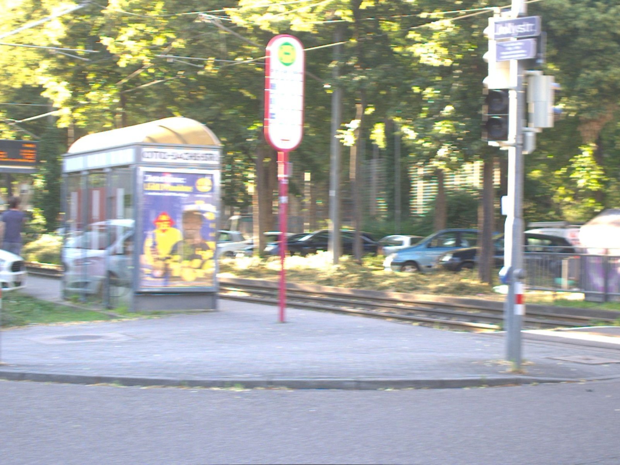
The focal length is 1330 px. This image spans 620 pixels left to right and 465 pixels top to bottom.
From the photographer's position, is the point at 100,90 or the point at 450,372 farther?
the point at 100,90

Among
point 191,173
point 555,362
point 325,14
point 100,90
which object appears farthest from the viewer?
point 100,90

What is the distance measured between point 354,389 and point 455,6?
700 inches

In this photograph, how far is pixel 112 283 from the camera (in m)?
22.7

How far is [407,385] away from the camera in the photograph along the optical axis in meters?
11.9

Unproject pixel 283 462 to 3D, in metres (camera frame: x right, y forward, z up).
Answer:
(-0.16, 8.23, -1.41)

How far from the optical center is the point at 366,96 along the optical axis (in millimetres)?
37644

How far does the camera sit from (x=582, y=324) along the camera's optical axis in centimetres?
2103

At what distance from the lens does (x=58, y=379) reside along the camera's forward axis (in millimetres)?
12195

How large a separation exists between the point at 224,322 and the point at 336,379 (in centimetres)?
660

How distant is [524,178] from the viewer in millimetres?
53703

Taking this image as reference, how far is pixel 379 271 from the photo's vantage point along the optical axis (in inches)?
1326

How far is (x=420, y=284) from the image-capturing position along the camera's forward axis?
3005cm

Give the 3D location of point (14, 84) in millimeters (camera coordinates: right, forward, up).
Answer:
(-12157, 54511, 6060)

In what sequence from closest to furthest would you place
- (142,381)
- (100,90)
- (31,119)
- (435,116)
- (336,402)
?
(336,402) → (142,381) → (435,116) → (100,90) → (31,119)

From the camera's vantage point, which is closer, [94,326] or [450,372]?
[450,372]

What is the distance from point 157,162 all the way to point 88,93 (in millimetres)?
28715

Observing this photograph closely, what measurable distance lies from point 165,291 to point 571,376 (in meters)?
8.49

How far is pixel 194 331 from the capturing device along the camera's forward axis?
57.3 feet

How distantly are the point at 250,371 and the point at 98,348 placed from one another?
3.36 meters

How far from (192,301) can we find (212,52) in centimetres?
1757

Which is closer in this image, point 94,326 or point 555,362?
point 555,362

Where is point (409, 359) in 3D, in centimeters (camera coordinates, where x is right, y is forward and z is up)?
(107, 1430, -136)
